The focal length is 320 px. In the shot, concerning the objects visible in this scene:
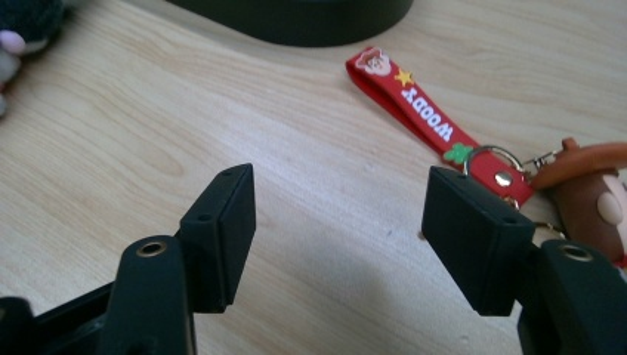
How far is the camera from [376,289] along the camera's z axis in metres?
0.125

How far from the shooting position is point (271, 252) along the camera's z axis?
0.429ft

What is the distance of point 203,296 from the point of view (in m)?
0.073

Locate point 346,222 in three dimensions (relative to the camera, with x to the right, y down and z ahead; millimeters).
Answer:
(15, 19, 138)

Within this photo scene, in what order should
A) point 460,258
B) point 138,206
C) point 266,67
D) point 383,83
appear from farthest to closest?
point 266,67 → point 383,83 → point 138,206 → point 460,258

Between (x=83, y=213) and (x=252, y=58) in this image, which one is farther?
(x=252, y=58)

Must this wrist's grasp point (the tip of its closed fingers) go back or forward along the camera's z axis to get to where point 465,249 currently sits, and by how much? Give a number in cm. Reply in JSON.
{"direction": "back", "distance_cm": 3.2}

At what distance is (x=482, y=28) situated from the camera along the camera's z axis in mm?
206

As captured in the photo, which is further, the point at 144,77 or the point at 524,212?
the point at 144,77

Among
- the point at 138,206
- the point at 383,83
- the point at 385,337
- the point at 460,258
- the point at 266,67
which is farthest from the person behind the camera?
the point at 266,67

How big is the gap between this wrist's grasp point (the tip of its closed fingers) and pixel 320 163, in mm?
42

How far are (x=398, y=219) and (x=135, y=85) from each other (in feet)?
0.500

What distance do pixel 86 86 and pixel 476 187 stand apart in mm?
192

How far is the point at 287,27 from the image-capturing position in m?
0.179

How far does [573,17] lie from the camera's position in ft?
0.710

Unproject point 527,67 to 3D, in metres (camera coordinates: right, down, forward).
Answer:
(0.128, -0.066, 0.191)

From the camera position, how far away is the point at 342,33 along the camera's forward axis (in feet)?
0.603

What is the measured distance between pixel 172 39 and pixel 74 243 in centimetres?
12.6

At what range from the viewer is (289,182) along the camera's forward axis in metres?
0.147

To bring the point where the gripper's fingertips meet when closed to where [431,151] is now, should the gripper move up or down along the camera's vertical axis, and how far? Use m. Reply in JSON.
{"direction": "up", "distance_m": 0.019}

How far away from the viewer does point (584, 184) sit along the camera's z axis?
4.90 inches

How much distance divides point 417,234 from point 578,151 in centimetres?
6.9

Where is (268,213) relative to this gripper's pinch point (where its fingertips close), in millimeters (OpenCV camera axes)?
(-28, 9, 26)

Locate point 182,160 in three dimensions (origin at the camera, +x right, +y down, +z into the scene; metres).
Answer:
(-0.061, -0.008, 0.150)

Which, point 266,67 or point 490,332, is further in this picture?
point 266,67

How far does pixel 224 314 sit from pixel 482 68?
189 millimetres

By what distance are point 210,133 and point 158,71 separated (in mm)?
55
